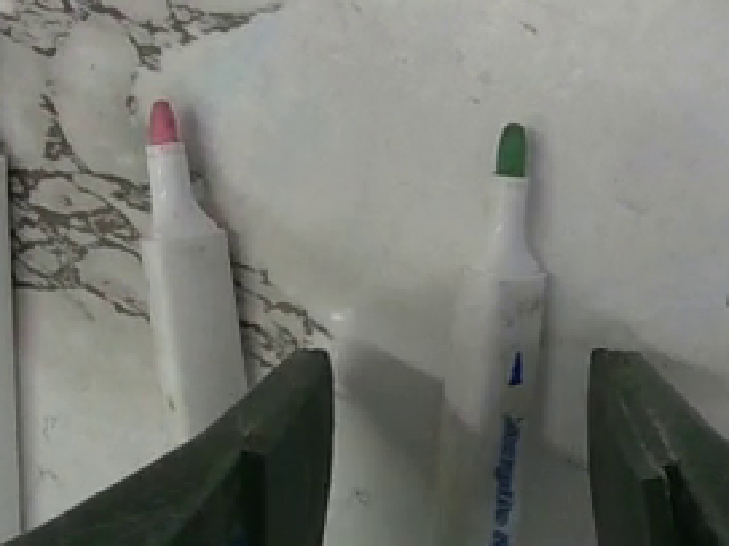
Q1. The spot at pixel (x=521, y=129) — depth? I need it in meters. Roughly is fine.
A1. 0.14 meters

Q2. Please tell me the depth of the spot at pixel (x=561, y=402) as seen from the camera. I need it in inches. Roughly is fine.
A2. 6 inches

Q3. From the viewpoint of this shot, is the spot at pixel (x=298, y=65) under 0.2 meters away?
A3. Yes

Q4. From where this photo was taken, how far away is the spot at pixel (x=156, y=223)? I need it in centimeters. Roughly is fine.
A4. 16 centimeters

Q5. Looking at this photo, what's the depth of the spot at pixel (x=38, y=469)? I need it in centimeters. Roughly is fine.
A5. 18 centimeters

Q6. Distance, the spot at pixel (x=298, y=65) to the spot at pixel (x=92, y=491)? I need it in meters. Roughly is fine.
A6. 0.08 meters

